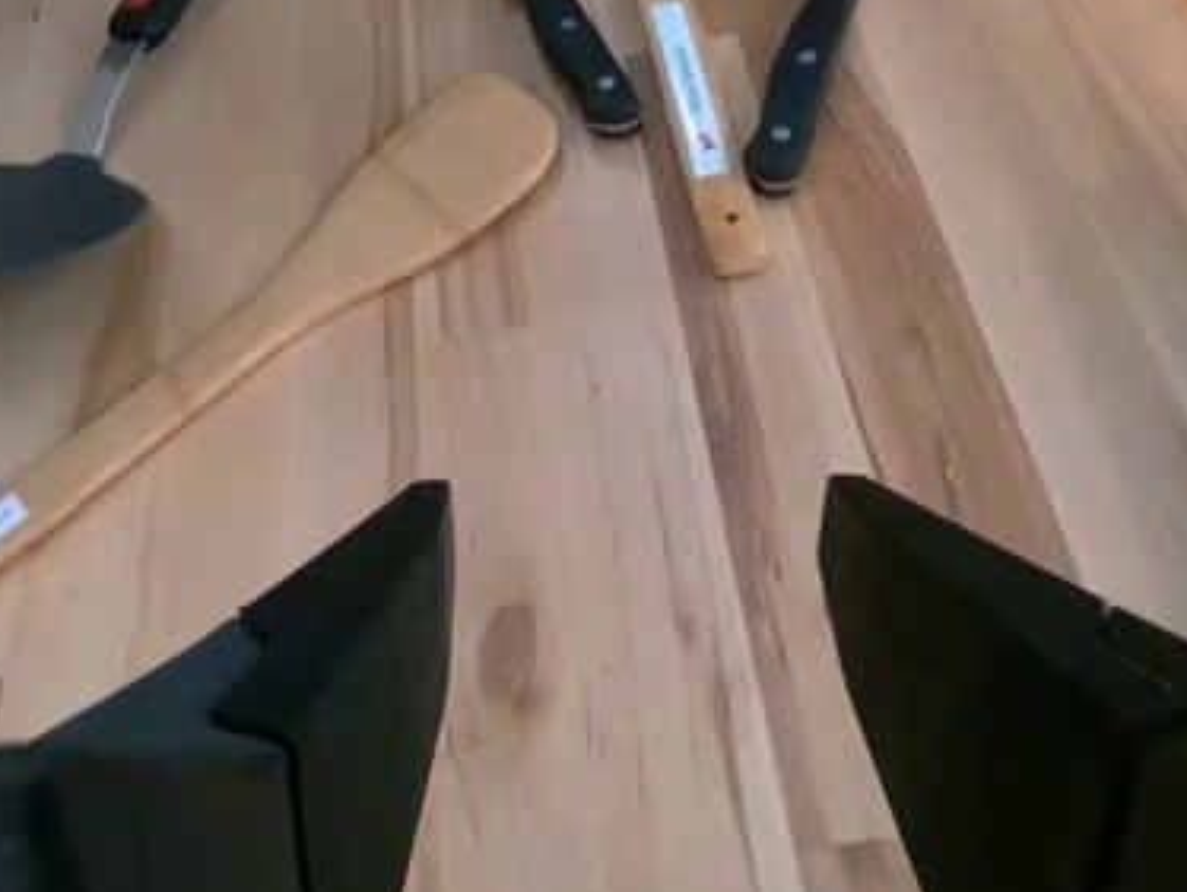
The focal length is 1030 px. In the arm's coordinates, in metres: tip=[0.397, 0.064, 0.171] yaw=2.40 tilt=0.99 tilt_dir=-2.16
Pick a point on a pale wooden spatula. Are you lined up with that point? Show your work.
Pale wooden spatula: at (204, 372)
Spot straight below the gripper: (771, 820)
Offset right in the image ≈ -0.176 m
Offset up in the image ≈ 0.145 m
Image right, in the arm's axes = (cos(yaw), sin(yaw)) = (cos(2.40), sin(2.40)) = (-0.737, 0.675)
Image up, in the arm's axes = (-sin(yaw), cos(yaw)) = (-0.675, -0.737)
Move = offset right × image right + offset up × image up = -0.176 × (-0.737, 0.675) + 0.145 × (-0.675, -0.737) = (0.032, -0.226) m
Target = tip + move = (0.397, 0.064) + (0.032, -0.226) = (0.429, -0.162) m
Distance to move = √(0.032² + (-0.226)²) = 0.228 m
Lined up (within 0.02 m)? 0.228 ≥ 0.02, so no
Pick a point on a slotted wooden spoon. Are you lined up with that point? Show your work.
Slotted wooden spoon: at (655, 4)
Spot straight below the gripper: (771, 820)
Offset right in the image ≈ -0.011 m
Offset up in the image ≈ 0.291 m
Image right, in the arm's axes = (cos(yaw), sin(yaw)) = (cos(2.40), sin(2.40)) = (-0.737, 0.675)
Image up, in the arm's axes = (-sin(yaw), cos(yaw)) = (-0.675, -0.737)
Move = offset right × image right + offset up × image up = -0.011 × (-0.737, 0.675) + 0.291 × (-0.675, -0.737) = (-0.188, -0.222) m
Target = tip + move = (0.397, 0.064) + (-0.188, -0.222) = (0.209, -0.158) m
Distance to move = √((-0.188)² + (-0.222)²) = 0.291 m
Lined up (within 0.02 m)? 0.291 ≥ 0.02, so no
